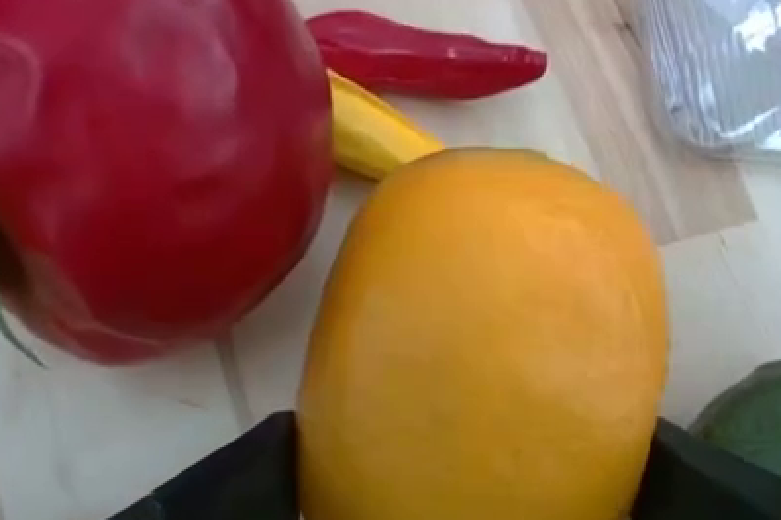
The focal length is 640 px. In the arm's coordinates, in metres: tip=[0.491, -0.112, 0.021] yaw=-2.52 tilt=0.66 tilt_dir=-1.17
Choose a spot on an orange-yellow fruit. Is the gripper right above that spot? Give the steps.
Orange-yellow fruit: pixel (479, 387)
Spot straight below the gripper: (463, 447)
Offset right in the picture ≈ -0.006 m (measured parallel to the ground, though from here the point appears right of the landing spot)
Offset up in the picture ≈ 0.004 m
Picture right, in the arm's axes = (cos(yaw), sin(yaw)) = (cos(-2.52), sin(-2.52)) = (-0.813, -0.582)
Picture up, in the arm's axes = (-sin(yaw), cos(yaw)) = (0.582, -0.813)
Move = offset right * picture right + offset up * picture up = -0.006 * (-0.813, -0.582) + 0.004 * (0.582, -0.813) = (0.007, 0.000) m
New position = tip + move = (0.491, -0.112) + (0.007, 0.000) = (0.498, -0.112) m
Distance to move = sqrt(0.007^2 + 0.000^2) = 0.007 m
Lined up (within 0.02 m)? 0.007 < 0.02, so yes
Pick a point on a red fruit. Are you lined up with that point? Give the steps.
Red fruit: pixel (83, 154)
Spot straight below the gripper: (463, 447)
Offset right in the picture ≈ -0.054 m
Offset up in the picture ≈ 0.029 m
Picture right, in the arm's axes = (cos(yaw), sin(yaw)) = (cos(-2.52), sin(-2.52)) = (-0.813, -0.582)
Picture up, in the arm's axes = (-sin(yaw), cos(yaw)) = (0.582, -0.813)
Move = offset right * picture right + offset up * picture up = -0.054 * (-0.813, -0.582) + 0.029 * (0.582, -0.813) = (0.061, 0.008) m
New position = tip + move = (0.491, -0.112) + (0.061, 0.008) = (0.552, -0.104) m
Distance to move = sqrt(0.061^2 + 0.008^2) = 0.062 m
Lined up (within 0.02 m)? 0.062 >= 0.02, so no
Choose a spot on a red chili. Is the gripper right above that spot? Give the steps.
Red chili: pixel (428, 55)
Spot straight below the gripper: (463, 447)
Offset right in the picture ≈ -0.003 m
Offset up in the picture ≈ 0.086 m
Picture right, in the arm's axes = (cos(yaw), sin(yaw)) = (cos(-2.52), sin(-2.52)) = (-0.813, -0.582)
Picture up, in the arm's axes = (-sin(yaw), cos(yaw)) = (0.582, -0.813)
Move = offset right * picture right + offset up * picture up = -0.003 * (-0.813, -0.582) + 0.086 * (0.582, -0.813) = (0.052, -0.068) m
New position = tip + move = (0.491, -0.112) + (0.052, -0.068) = (0.543, -0.180) m
Distance to move = sqrt(0.052^2 + (-0.068)^2) = 0.086 m
Lined up (within 0.02 m)? 0.086 >= 0.02, so no
